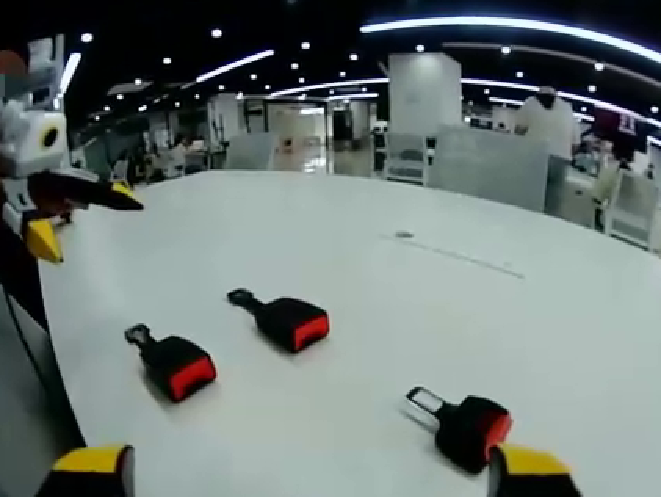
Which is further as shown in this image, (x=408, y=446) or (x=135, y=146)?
(x=135, y=146)

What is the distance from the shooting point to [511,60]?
438.0 cm

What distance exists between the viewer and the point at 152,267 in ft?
1.710

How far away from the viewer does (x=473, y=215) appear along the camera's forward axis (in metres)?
0.830

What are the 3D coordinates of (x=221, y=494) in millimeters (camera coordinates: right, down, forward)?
(-69, 158, 162)

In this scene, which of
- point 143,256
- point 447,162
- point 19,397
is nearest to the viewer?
point 19,397

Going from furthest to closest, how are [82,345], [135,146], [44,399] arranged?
[135,146]
[82,345]
[44,399]

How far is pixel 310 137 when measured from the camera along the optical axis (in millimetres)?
6386

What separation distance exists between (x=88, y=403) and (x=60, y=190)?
0.773ft

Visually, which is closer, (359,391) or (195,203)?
(359,391)

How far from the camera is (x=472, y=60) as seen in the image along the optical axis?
4.799m

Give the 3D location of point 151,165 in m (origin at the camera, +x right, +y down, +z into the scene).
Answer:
(-3.112, -1.602, 5.147)

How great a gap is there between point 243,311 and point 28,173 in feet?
1.005

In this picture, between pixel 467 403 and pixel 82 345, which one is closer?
pixel 467 403

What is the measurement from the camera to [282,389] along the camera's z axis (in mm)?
262

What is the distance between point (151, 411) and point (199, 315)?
0.159m

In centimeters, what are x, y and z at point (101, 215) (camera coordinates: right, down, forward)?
(-84.5, -15.9, 101.8)

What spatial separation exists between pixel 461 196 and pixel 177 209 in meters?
0.933

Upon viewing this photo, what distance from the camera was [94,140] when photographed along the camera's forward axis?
201.29 inches

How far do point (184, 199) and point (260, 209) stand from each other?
0.399 meters

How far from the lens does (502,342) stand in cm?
32.1

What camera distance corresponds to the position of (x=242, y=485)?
6.72 inches

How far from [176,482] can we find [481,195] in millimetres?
1203
